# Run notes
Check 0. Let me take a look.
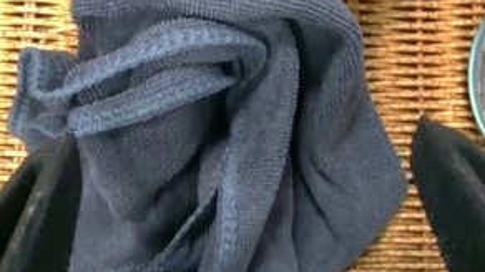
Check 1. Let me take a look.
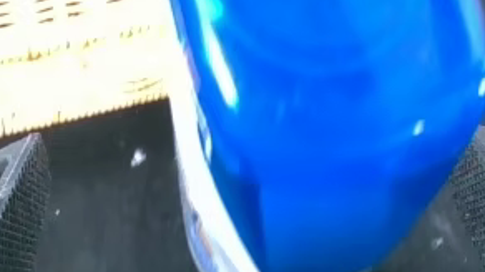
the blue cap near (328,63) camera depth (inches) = 2.2
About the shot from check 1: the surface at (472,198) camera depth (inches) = 4.4
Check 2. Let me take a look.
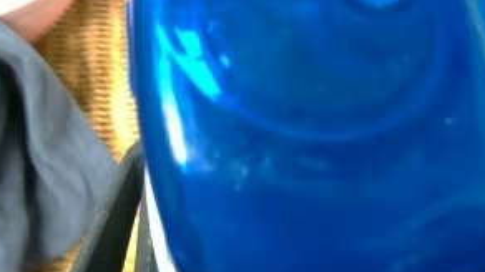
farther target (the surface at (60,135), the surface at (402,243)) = surface at (60,135)
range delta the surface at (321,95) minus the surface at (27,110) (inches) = -8.4
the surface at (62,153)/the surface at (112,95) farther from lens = surface at (112,95)
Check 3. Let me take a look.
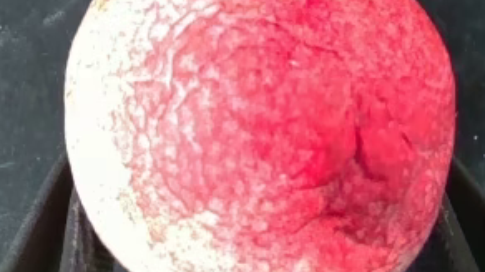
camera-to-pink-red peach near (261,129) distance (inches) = 2.5
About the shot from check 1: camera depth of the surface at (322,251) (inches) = 2.8
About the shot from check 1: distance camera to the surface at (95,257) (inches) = 8.0
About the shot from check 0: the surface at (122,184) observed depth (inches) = 6.4
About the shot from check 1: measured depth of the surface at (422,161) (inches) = 2.4
